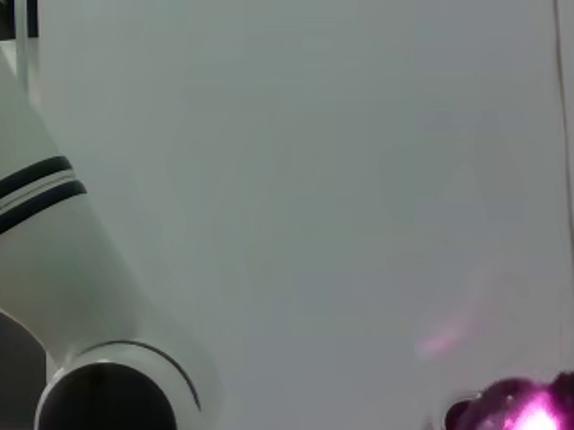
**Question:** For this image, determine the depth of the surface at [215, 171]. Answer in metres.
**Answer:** ~0.748 m

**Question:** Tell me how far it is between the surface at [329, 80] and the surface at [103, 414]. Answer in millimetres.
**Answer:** ~385 mm

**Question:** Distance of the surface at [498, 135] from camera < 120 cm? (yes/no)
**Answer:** yes

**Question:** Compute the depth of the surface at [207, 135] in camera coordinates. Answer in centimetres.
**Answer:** ~74.9 cm

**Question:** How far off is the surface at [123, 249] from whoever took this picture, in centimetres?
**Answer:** ~75.4 cm

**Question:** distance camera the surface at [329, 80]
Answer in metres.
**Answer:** ~0.739 m

